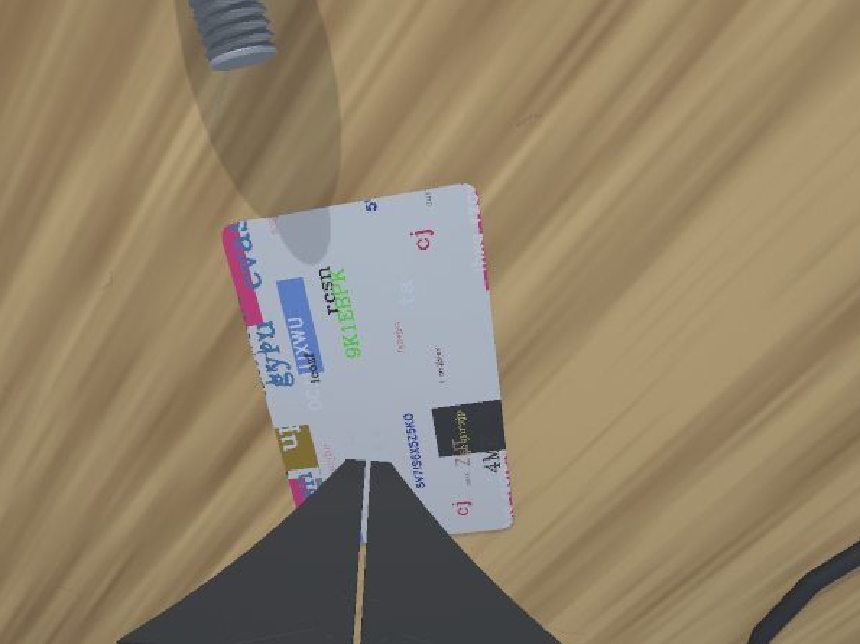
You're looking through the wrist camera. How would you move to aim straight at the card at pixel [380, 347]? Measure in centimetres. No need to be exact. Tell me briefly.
It needs 0 cm to the right and 1 cm up.
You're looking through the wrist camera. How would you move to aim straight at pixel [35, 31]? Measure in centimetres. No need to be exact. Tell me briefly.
It needs 6 cm to the left and 7 cm up.
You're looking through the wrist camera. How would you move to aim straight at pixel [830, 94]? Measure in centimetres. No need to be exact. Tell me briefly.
It needs 8 cm to the right and 6 cm up.
